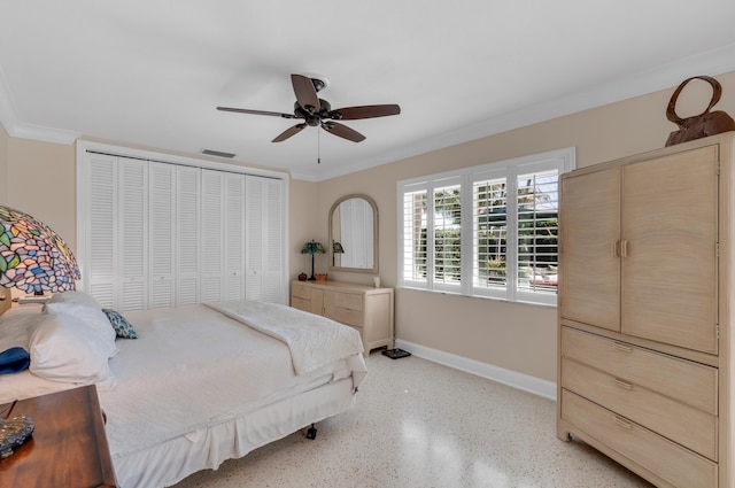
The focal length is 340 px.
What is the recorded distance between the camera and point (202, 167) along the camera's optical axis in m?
4.55

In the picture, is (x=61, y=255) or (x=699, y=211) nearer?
(x=61, y=255)

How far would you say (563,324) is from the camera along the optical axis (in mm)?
2318

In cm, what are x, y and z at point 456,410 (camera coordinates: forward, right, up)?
(279, 72, -135)

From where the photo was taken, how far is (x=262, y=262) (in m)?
5.10

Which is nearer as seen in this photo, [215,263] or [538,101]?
[538,101]

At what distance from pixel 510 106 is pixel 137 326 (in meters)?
3.59

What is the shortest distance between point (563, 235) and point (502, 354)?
4.89 feet

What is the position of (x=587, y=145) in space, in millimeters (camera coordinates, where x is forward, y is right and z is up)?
(2756, 1762, 791)

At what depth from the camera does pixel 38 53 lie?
2.14 meters

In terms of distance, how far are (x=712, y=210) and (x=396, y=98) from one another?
208cm

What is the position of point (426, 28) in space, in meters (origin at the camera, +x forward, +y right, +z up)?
(1.91, 0.33, 1.20)

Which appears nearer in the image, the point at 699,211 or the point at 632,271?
the point at 699,211

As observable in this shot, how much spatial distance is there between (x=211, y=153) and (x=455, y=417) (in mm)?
4078

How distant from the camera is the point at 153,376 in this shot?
1.77m

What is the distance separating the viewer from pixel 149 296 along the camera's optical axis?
13.8 ft

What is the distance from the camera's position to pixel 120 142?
3943 mm

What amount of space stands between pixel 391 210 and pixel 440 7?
9.22 ft

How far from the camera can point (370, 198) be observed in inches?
186

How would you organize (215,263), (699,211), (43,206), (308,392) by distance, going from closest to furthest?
(699,211) → (308,392) → (43,206) → (215,263)

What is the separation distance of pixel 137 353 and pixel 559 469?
2611mm

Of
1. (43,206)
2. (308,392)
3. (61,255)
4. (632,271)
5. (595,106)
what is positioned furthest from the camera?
(43,206)

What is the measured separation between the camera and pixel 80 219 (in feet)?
12.2
